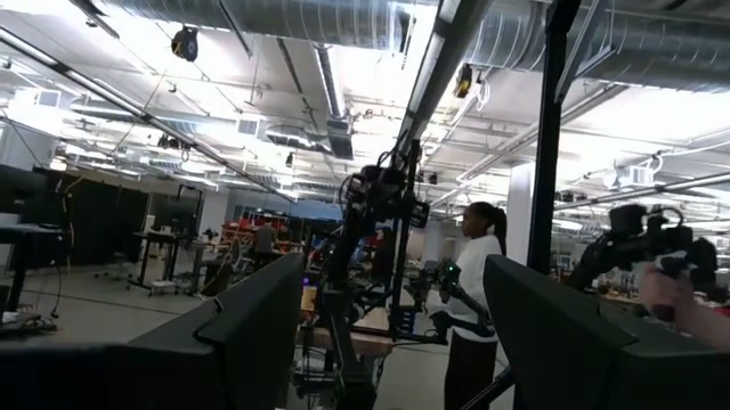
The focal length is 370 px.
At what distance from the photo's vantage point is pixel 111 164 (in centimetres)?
567.5

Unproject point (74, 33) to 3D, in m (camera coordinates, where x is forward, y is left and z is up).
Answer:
(3.749, 3.002, 1.793)

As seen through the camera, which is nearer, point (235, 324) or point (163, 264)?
point (235, 324)

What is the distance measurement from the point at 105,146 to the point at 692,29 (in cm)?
688.8

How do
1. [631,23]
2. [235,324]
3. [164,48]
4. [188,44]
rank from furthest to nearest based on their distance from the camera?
1. [164,48]
2. [188,44]
3. [631,23]
4. [235,324]

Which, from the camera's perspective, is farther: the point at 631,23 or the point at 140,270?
the point at 140,270

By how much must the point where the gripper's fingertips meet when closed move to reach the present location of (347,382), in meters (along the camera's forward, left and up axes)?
(0.633, 0.050, -0.332)

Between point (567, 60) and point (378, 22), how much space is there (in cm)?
182.2

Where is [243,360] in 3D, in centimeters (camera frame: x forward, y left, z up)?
(6.6, 2.2, -2.7)

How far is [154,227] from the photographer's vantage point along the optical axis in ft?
18.592

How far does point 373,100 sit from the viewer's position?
441.1 centimetres

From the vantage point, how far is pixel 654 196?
5.015 m

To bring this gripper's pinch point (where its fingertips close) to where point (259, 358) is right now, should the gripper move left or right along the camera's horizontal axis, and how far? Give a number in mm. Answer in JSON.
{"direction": "left", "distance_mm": 32}

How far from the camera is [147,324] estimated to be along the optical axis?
398.1 centimetres

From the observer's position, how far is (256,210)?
592.8 cm

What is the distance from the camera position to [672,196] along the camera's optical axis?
16.330 feet

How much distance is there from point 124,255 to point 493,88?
5706mm

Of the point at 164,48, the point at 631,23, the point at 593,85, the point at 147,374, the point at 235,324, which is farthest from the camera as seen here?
the point at 164,48

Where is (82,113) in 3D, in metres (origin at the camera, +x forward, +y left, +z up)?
(5.165, 4.024, 1.342)

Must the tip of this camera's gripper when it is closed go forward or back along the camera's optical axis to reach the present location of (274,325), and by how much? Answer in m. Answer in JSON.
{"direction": "back", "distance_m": 0.029}

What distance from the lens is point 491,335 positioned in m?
1.877

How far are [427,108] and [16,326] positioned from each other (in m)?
4.059

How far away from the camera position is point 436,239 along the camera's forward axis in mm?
5302

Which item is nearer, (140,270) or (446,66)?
(446,66)

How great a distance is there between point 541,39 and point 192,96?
435.4 cm

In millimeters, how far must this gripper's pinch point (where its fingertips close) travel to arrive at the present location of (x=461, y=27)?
1879

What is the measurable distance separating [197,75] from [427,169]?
3445 mm
